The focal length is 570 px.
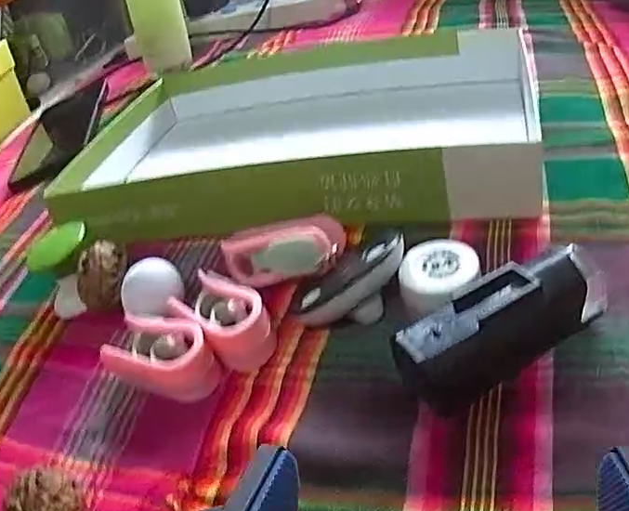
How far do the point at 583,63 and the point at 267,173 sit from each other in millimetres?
233

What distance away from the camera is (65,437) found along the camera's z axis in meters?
0.192

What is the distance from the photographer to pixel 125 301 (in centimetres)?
21.6

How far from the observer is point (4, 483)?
0.596 ft

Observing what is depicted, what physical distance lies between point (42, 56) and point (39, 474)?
0.669m

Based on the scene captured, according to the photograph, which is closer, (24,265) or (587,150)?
(587,150)

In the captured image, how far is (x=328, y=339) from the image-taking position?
7.65 inches

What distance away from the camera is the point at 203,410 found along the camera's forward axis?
0.184 meters

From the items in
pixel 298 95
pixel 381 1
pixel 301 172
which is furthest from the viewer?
pixel 381 1

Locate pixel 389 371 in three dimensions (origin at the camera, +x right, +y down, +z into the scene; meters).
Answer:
(0.023, 0.036, 0.176)

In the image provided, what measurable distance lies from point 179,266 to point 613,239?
184 mm

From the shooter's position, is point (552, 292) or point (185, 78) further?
point (185, 78)

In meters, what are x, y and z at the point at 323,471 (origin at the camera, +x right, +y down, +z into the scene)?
(0.001, 0.060, 0.154)

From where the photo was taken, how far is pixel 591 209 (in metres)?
0.212

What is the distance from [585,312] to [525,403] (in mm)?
37

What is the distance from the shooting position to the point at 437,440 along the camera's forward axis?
15.0 cm

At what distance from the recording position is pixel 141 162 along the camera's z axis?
1.163ft

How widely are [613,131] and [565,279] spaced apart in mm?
142

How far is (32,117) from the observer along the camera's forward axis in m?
0.585

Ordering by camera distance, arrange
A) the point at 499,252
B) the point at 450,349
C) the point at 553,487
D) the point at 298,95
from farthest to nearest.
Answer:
the point at 298,95
the point at 499,252
the point at 450,349
the point at 553,487

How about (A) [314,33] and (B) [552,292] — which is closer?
(B) [552,292]

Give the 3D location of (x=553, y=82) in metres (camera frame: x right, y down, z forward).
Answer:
(0.140, -0.109, 0.315)

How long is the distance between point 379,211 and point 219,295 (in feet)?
0.240
